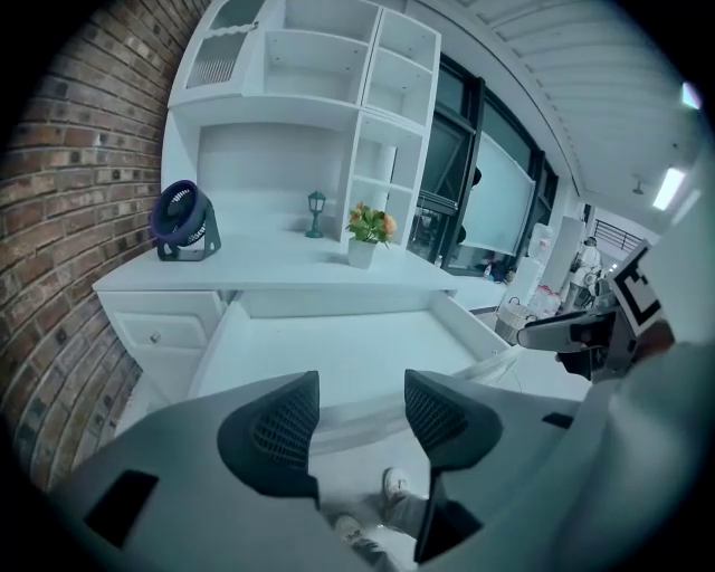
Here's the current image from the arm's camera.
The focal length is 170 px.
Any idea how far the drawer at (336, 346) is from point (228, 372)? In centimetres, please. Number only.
20.7

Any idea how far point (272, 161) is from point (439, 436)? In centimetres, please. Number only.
100.7

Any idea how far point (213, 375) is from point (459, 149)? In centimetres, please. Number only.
210.7

